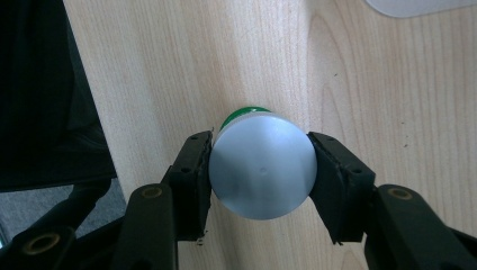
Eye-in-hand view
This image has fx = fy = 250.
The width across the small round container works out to 0.036 metres.
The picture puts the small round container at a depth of 0.080 metres.
